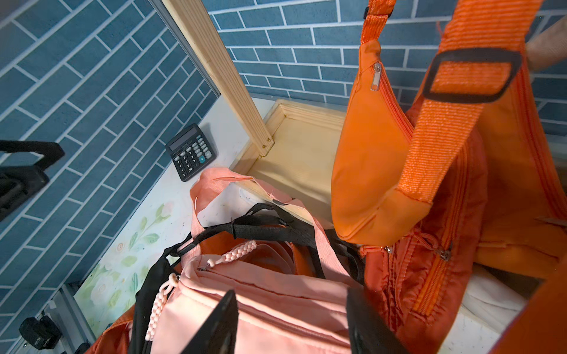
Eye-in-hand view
> Report the orange strap located at (444, 128)'s offset above or below the gripper's aim line in the tool frame. (in m)
0.065 up
> By how much, and which way, is the salmon-pink zip pouch located at (261, 300) off to the side of the gripper, in m?
0.030 left
> i need the depth for the salmon-pink zip pouch located at (261, 300)
(in m) Leave out the unit.
0.225
